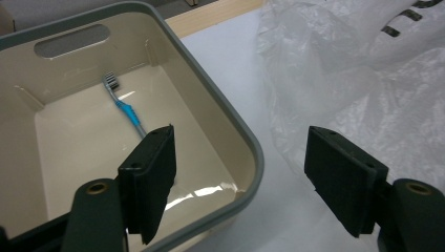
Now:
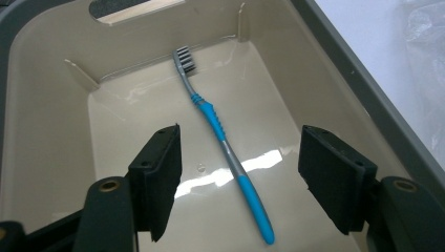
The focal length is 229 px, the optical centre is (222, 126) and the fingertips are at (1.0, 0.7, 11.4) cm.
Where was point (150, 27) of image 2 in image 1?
[82, 60]
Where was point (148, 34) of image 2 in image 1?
[81, 64]
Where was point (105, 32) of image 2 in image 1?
[47, 64]
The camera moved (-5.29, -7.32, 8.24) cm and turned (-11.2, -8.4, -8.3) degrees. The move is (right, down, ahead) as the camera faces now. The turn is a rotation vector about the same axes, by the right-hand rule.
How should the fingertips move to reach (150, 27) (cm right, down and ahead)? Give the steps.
Same point in image 1: (82, 60)
Lens distortion: small
Without the rotation = (82, 60) rotated by (11.2, 8.4, 8.3) degrees = (129, -3)
Shift in y = -3 - 27 = -30 px
Pixels from centre = -3 - 126 = -129 px
Depth = (focal length · move down - pixels from centre · move ahead) / shift = (229 · (-7.32) - (-129) · 8.24) / (-30) = (-1676.28 - (-1062.96)) / (-30) = -613.32 / (-30) = 20.4 cm
Right of the camera = (x - centre x) · depth / focal length = (150 - 222) · 20.4 / 229 = -6.4 cm
Down from the camera = (y - centre y) · depth / focal length = (27 - 126) · 20.4 / 229 = -8.8 cm
Offset = (right, down, depth) - fingertips = (-6.4, -8.8, 20.4) - (1.0, 0.7, 11.4) = (-7.4, -9.5, 9.0) cm
Between the fingers? no
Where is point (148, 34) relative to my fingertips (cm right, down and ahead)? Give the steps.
Same point in image 1: (81, 64)
Lens distortion: small
Without the rotation = (81, 64) rotated by (11.2, 8.4, 8.3) degrees = (128, 1)
Shift in y = 1 - 34 = -33 px
Pixels from centre = 1 - 126 = -125 px
Depth = (focal length · move down - pixels from centre · move ahead) / shift = (229 · (-7.32) - (-125) · 8.24) / (-33) = (-1676.28 - (-1030)) / (-33) = -646.28 / (-33) = 19.6 cm
Right of the camera = (x - centre x) · depth / focal length = (148 - 222) · 19.6 / 229 = -6.3 cm
Down from the camera = (y - centre y) · depth / focal length = (34 - 126) · 19.6 / 229 = -7.9 cm
Offset = (right, down, depth) - fingertips = (-6.3, -7.9, 19.6) - (1.0, 0.7, 11.4) = (-7.3, -8.6, 8.2) cm
Between the fingers? no
